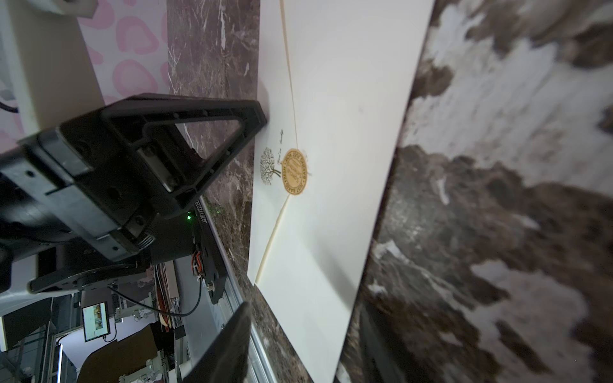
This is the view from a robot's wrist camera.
Is it true that advancing the gripper 0.09 m would make its fingertips undershoot the round gold seal? (Y/N)
Answer: N.
which way from the envelope is the gripper in the image, left or right?
Answer: Left.
To place the envelope at the round gold seal, would a person move it down or up in the picture?
Answer: Down.
